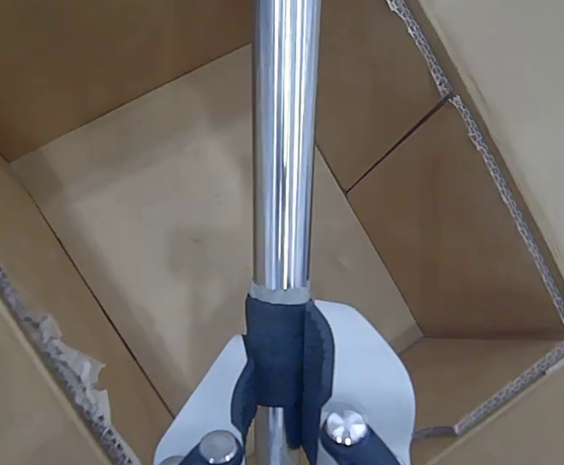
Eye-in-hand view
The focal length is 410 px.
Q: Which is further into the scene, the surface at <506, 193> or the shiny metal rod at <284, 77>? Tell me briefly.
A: Looks like the surface at <506, 193>.
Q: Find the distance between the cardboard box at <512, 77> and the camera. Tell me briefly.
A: Estimated at 8 inches.
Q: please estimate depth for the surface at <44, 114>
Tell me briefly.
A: Approximately 12 inches.
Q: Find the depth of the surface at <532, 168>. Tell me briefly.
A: I'd estimate 8 inches.
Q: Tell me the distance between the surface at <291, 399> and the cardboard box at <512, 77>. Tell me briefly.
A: Straight line: 7 inches.
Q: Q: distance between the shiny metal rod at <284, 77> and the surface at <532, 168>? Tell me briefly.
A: 6 inches or so.
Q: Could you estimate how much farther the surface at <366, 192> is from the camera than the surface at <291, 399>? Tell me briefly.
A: Something like 8 inches.
